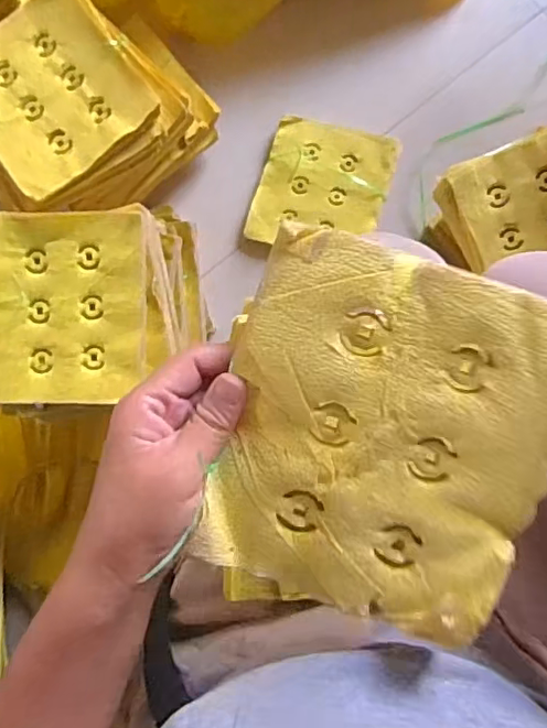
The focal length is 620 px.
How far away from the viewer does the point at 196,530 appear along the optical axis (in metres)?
0.319

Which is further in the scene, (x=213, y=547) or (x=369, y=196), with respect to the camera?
(x=369, y=196)

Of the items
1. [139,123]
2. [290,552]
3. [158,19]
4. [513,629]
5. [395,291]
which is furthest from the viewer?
[158,19]

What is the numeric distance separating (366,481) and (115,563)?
0.426 ft

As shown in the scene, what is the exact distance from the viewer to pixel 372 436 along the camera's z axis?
12.43 inches

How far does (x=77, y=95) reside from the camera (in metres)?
0.649

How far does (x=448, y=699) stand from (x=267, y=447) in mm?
170

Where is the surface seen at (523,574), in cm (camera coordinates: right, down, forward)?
(17.1, 14.3, 43.2)

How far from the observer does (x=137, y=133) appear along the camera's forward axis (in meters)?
0.641

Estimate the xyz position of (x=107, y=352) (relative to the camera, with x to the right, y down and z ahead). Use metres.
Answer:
(-0.165, -0.012, 0.613)

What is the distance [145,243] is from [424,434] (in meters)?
0.383

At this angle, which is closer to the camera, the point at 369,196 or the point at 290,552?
the point at 290,552

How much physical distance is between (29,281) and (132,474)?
0.379 metres

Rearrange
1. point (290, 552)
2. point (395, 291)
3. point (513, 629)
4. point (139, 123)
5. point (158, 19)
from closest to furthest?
1. point (395, 291)
2. point (290, 552)
3. point (513, 629)
4. point (139, 123)
5. point (158, 19)

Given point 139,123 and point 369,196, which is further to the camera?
point 369,196

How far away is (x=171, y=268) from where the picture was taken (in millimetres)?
656

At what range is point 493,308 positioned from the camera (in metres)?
0.297

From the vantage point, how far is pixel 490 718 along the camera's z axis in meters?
0.338

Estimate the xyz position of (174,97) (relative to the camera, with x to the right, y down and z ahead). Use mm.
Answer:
(-115, -312, 698)

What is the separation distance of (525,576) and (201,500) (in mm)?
248

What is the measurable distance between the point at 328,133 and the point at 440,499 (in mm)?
652

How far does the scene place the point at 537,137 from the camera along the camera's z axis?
2.138 feet

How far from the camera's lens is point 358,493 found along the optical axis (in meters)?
0.325
